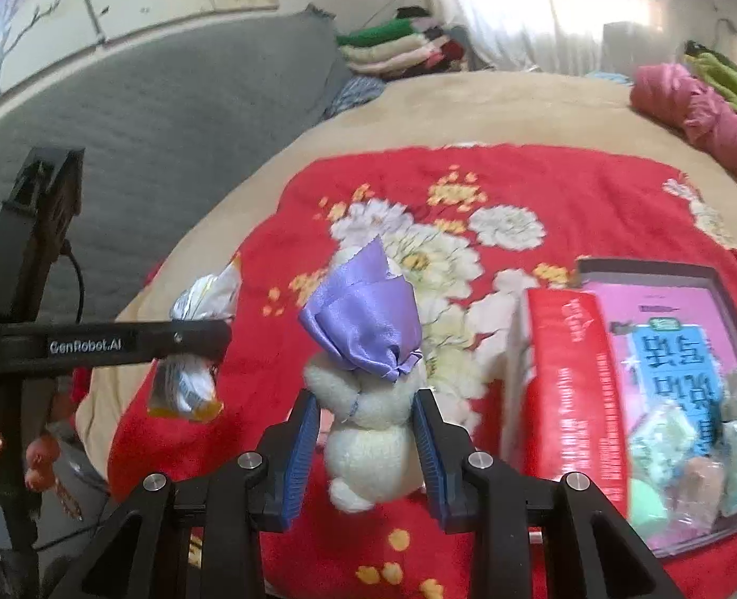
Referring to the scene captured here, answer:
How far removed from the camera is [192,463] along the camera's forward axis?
0.275 meters

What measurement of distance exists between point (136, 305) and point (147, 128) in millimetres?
444

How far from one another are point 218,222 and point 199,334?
0.616 meters

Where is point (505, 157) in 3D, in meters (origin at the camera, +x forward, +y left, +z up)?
(0.542, -0.259, 0.272)

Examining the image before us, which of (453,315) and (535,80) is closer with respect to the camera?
(453,315)

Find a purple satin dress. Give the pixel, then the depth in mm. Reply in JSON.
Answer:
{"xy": [365, 317], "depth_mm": 110}

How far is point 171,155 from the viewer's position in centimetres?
65.5

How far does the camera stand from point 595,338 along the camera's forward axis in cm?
18.6

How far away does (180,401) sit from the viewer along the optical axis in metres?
0.156

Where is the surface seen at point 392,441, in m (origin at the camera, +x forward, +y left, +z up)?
(0.110, -0.009, -0.051)

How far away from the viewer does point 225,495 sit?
0.194 feet

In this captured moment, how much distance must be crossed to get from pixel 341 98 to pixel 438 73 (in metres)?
0.656

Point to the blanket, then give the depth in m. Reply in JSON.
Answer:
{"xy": [587, 200], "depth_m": 0.417}

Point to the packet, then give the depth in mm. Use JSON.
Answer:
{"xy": [193, 375], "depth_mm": 160}

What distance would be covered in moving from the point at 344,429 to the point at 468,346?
0.720 feet

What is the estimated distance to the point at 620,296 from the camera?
0.284m

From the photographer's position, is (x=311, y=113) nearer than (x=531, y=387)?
No

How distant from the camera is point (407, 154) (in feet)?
2.073

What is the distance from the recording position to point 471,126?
2.416ft

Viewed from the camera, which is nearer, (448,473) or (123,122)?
(448,473)

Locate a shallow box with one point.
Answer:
(656,274)
